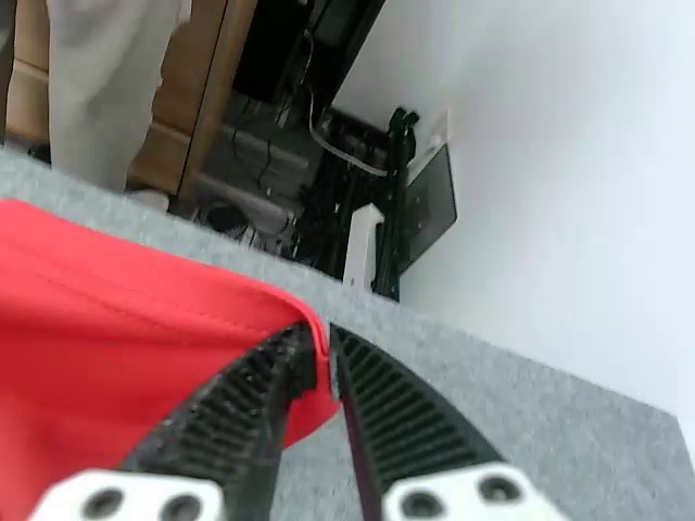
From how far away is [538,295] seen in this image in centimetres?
69.8

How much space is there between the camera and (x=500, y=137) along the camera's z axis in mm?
946

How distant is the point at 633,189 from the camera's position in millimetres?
603

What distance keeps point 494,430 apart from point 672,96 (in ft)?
1.55

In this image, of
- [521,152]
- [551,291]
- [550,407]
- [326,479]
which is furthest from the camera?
[521,152]

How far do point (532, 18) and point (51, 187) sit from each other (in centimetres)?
93.7

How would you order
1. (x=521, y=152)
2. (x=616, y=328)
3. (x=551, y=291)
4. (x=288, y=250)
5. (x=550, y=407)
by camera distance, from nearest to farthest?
(x=550, y=407)
(x=616, y=328)
(x=551, y=291)
(x=521, y=152)
(x=288, y=250)

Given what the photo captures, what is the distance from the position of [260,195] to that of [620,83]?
34.61 inches

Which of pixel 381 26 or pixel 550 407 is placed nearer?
pixel 550 407

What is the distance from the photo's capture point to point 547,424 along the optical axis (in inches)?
16.25

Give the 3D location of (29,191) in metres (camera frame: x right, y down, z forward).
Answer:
(-0.238, -0.048, 0.378)

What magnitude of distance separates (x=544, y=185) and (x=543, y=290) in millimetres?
180

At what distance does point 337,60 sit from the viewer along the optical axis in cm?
139.8

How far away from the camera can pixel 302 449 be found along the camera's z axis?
32.3 cm

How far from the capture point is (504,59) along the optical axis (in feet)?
3.38

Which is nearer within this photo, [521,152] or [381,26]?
[521,152]

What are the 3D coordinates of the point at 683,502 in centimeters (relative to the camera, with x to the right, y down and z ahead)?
(29.7, 21.5, 42.3)

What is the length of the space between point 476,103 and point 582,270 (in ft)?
1.90

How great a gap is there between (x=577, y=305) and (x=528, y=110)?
0.42 m

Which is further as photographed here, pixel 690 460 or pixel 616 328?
pixel 616 328

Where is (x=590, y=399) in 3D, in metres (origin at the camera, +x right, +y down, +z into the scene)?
(0.224, 0.131, 0.445)

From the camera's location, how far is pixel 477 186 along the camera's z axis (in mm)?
967

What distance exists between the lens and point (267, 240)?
1246mm
